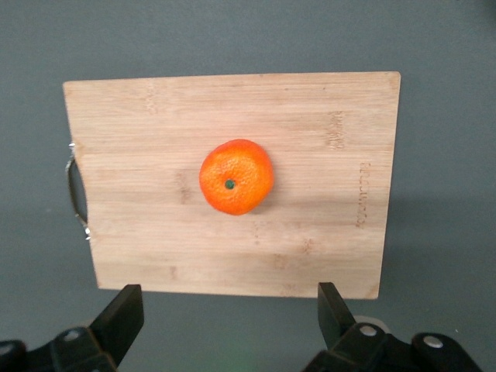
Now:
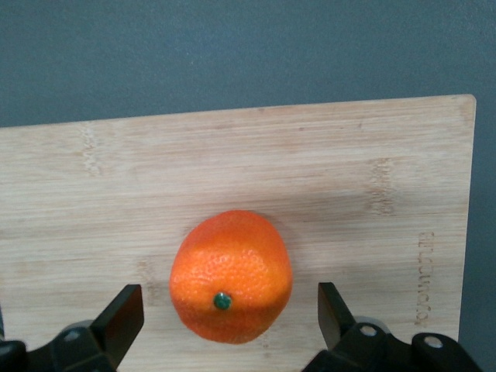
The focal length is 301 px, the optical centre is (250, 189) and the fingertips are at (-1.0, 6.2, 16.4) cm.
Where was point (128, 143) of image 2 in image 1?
[175, 93]
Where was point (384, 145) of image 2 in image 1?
[339, 102]
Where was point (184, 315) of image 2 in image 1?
[206, 193]
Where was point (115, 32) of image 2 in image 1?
[169, 19]
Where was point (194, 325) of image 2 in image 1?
[212, 199]
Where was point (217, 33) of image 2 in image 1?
[236, 23]
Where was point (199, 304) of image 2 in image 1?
[216, 184]
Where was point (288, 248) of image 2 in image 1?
[274, 168]
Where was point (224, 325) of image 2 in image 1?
[230, 199]
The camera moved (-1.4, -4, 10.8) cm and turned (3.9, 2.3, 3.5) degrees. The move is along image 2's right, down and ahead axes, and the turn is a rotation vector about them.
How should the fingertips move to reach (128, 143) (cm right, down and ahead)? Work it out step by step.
Match in image 1: (175, 93)
Lens distortion: small
With the camera's turn undone = (175, 93) rotated by (-3.9, -2.3, -3.5) degrees = (158, 119)
Parallax in x = 158 - 128 = 30 px
Pixels from centre = 158 - 250 = -92 px
Depth = (focal length * move right - pixels from centre * move ahead) / parallax = (301 * (-1.4) - (-92) * 10.8) / 30 = (-421.4 - (-993.6)) / 30 = 572.2 / 30 = 19.1 cm
Right of the camera = (x - centre x) * depth / focal length = (128 - 250) * 19.1 / 301 = -7.7 cm
Down from the camera = (y - centre y) * depth / focal length = (143 - 189) * 19.1 / 301 = -2.9 cm
Offset = (right, down, depth) - fingertips = (-7.7, -2.9, 19.1) - (-1.0, 6.2, 16.4) = (-6.7, -9.1, 2.7) cm
If I closed now, would that point be between the fingertips? no
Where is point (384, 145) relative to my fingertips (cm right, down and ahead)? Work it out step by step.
Match in image 1: (339, 102)
Lens distortion: small
With the camera's turn undone = (339, 102) rotated by (-3.9, -2.3, -3.5) degrees = (320, 120)
Parallax in x = 320 - 384 = -64 px
Pixels from centre = 320 - 250 = 70 px
Depth = (focal length * move right - pixels from centre * move ahead) / parallax = (301 * (-1.4) - 70 * 10.8) / (-64) = (-421.4 - 756) / (-64) = -1177.4 / (-64) = 18.4 cm
Right of the camera = (x - centre x) * depth / focal length = (384 - 250) * 18.4 / 301 = 8.2 cm
Down from the camera = (y - centre y) * depth / focal length = (145 - 189) * 18.4 / 301 = -2.7 cm
Offset = (right, down, depth) - fingertips = (8.2, -2.7, 18.4) - (-1.0, 6.2, 16.4) = (9.2, -8.9, 2.0) cm
If I closed now, would that point be between the fingertips? no
